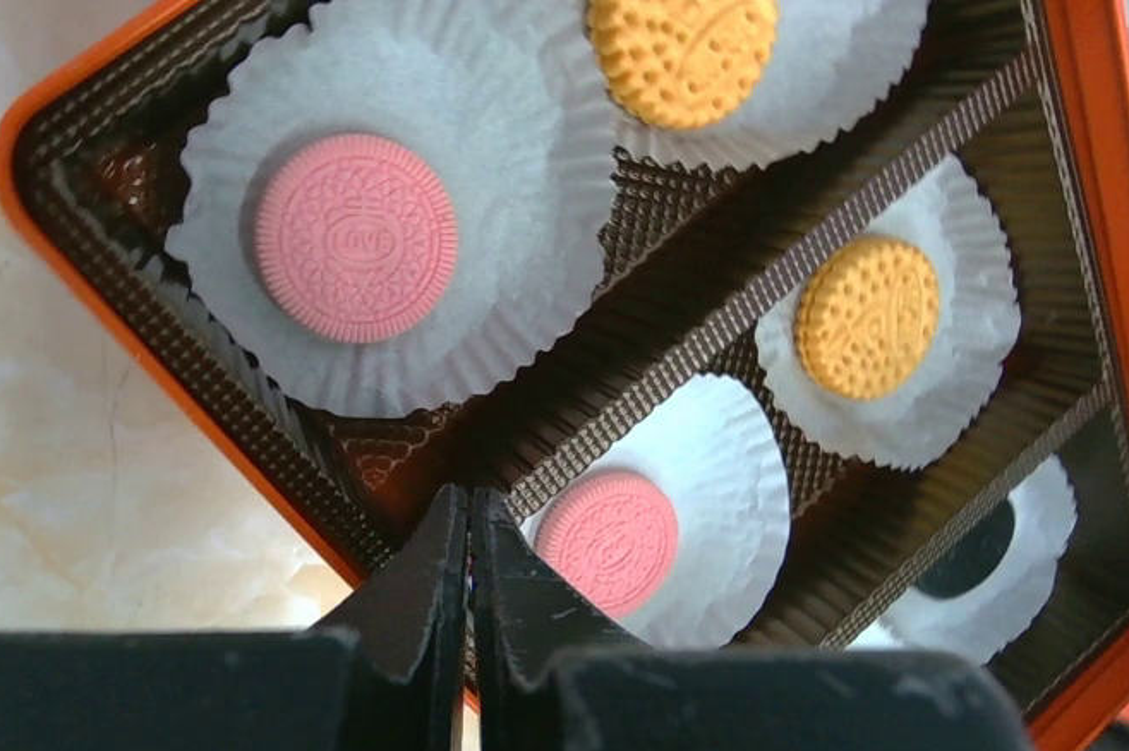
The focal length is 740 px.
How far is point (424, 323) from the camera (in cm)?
16.4
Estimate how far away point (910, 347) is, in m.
0.213
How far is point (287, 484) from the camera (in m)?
0.149
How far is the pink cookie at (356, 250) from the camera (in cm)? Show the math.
True span ≈ 4.1 cm
Edge pixels: (356, 134), (356, 342)
Span in pixels = 342 − 134 = 208 px
Distance from the camera = focal length × true span ÷ span in pixels = 740 × 4.1 ÷ 208 = 14.6 cm
